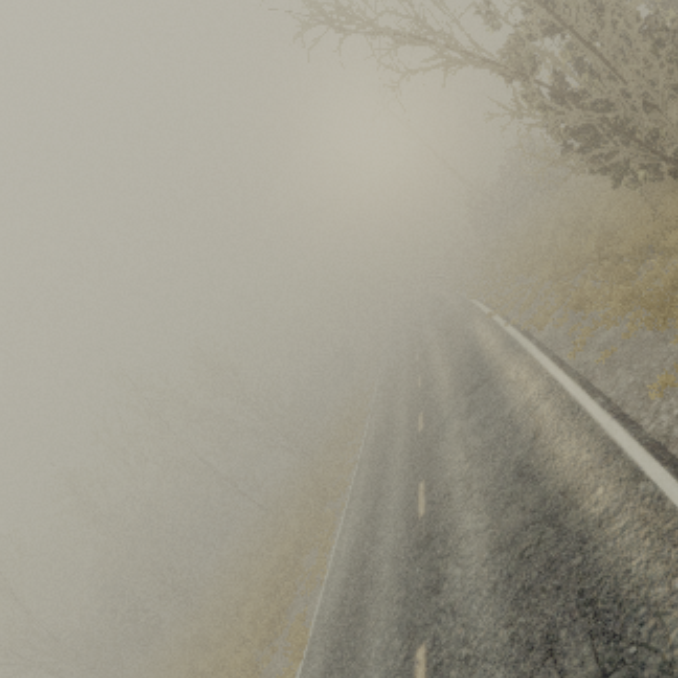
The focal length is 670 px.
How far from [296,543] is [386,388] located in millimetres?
11861

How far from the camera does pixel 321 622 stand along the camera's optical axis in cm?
1348

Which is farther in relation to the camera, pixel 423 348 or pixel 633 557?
pixel 423 348

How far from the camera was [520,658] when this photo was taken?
20.9 ft

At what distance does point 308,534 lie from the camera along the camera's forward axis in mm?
22519

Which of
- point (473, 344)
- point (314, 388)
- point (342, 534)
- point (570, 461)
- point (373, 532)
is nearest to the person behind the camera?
point (570, 461)

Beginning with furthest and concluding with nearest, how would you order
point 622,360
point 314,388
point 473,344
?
point 314,388 → point 473,344 → point 622,360

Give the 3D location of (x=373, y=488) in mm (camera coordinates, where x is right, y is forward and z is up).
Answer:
(1032, 18194, -4082)

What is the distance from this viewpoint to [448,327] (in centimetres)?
2925

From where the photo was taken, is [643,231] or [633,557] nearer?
[633,557]

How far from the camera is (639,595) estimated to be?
5.58m

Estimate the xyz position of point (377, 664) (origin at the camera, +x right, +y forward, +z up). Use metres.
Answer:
(0.58, 9.23, -4.51)

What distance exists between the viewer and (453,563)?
9458 millimetres

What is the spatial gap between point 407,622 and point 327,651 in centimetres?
297

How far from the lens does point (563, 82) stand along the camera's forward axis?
45.0 ft

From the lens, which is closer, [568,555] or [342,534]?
[568,555]

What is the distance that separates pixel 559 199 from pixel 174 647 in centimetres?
2557

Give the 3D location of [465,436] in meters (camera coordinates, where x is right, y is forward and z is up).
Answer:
(2.71, 13.83, -2.04)
